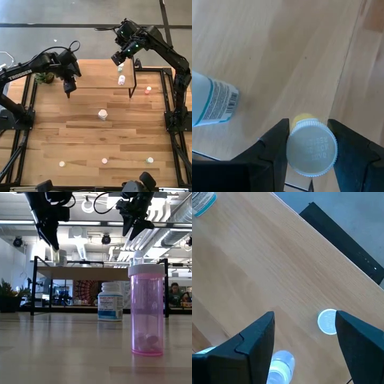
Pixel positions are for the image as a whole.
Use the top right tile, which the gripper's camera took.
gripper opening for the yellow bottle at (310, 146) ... 2.4 cm.
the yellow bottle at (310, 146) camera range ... 8.0 cm.
